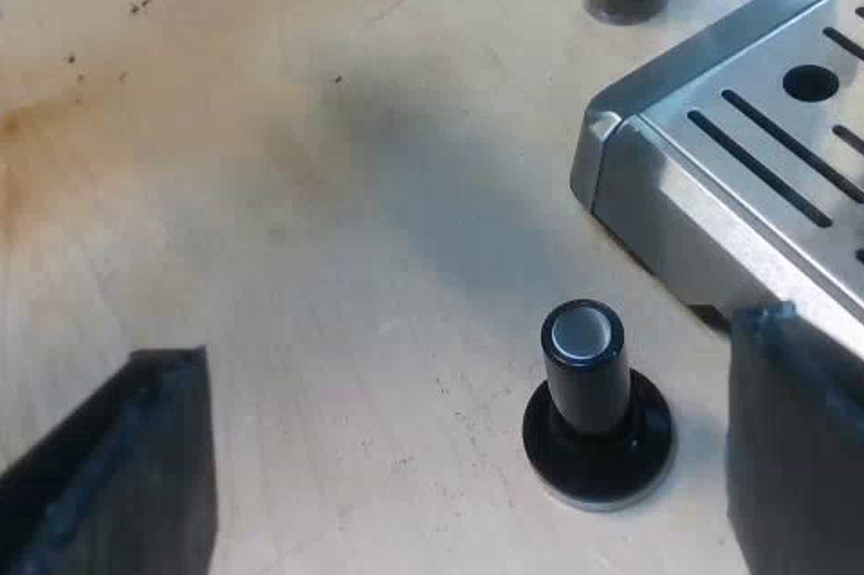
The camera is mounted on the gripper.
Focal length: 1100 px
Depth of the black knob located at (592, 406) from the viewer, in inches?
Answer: The black knob located at (592, 406) sits 13 inches from the camera.
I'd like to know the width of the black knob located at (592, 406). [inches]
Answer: Width-wise, the black knob located at (592, 406) comes in at 2 inches.
